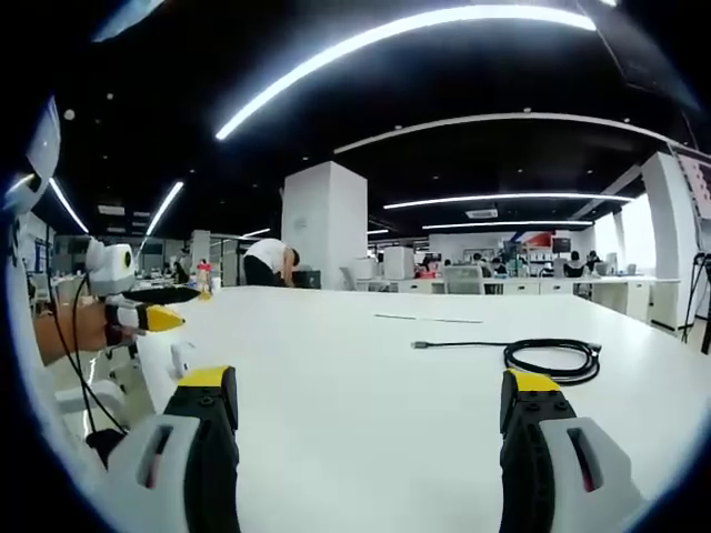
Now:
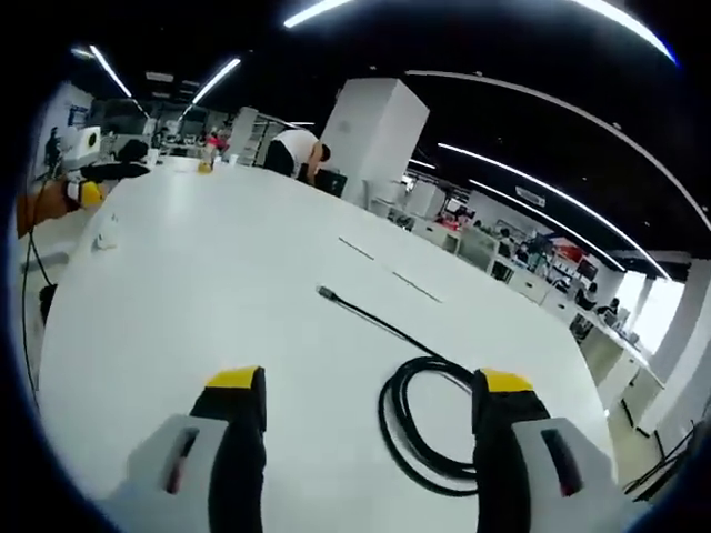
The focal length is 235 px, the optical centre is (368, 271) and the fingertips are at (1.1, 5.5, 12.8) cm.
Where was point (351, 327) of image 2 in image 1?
[455, 357]
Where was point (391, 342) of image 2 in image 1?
[487, 350]
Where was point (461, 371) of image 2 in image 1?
[551, 341]
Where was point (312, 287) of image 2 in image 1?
[407, 346]
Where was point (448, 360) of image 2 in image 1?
[536, 339]
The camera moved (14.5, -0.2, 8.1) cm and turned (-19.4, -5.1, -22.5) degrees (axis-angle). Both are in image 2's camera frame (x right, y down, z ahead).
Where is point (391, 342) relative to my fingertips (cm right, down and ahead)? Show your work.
In image 1: (487, 350)
Lens distortion: too large to triangulate
Depth by eye ≈ 26.3 cm
Right of the camera ≈ 2.7 cm
Down from the camera ≈ 8.3 cm
Offset = (right, down, depth) - fingertips = (2.7, 8.3, 26.3) - (1.1, 5.5, 12.8) = (1.6, 2.8, 13.5) cm
Would closing now pinch that exact spot? no
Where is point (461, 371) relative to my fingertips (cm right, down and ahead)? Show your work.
In image 1: (551, 341)
Lens distortion: too large to triangulate
Depth by eye ≈ 23.4 cm
Right of the camera ≈ 10.6 cm
Down from the camera ≈ 11.4 cm
Offset = (right, down, depth) - fingertips = (10.6, 11.4, 23.4) - (1.1, 5.5, 12.8) = (9.5, 5.9, 10.6) cm
Would closing now pinch that exact spot? no
